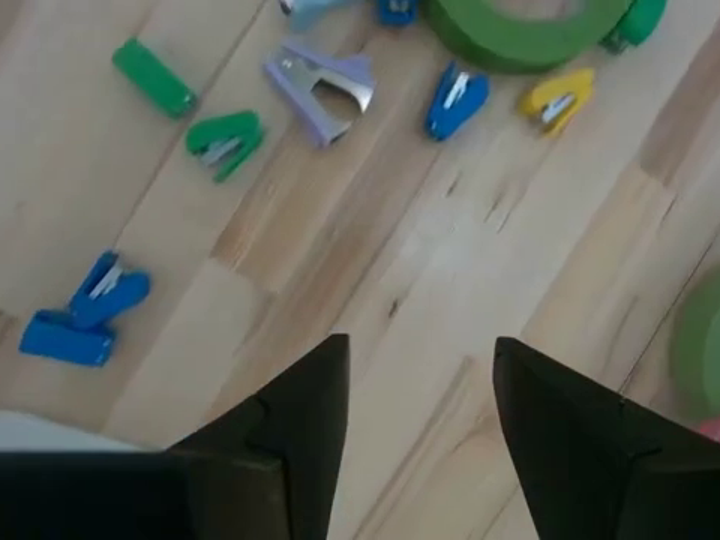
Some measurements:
**What do the fingertips have to move, sideways, up/down and forward/back, to reach the lilac staple remover @ (302, 68)? Reply in plain English.**
Estimate: 0.050 m to the left, 0.066 m up and 0.173 m forward.

